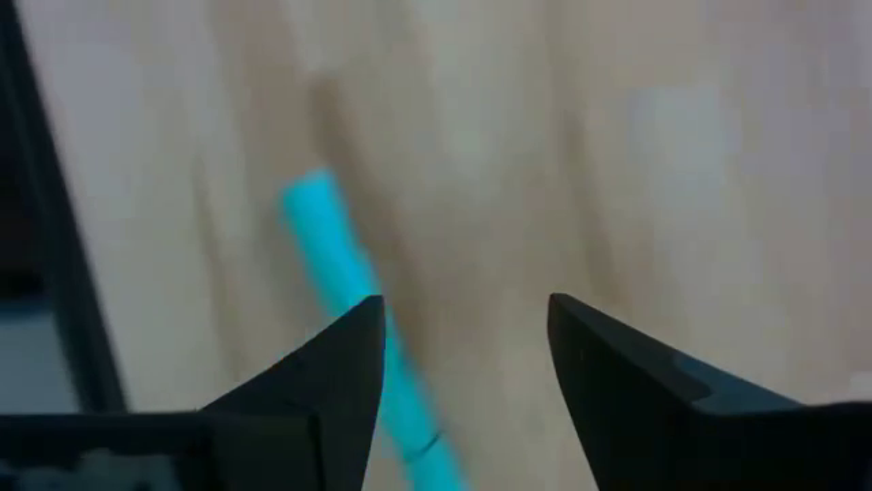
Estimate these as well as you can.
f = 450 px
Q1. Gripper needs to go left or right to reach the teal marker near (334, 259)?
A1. With respect to the fingers, the teal marker near (334, 259) is located on the left.

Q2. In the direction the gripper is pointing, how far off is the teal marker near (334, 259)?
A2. The forward offset of the teal marker near (334, 259) from the gripper's fingertips along the gripper's axis is 34 millimetres.

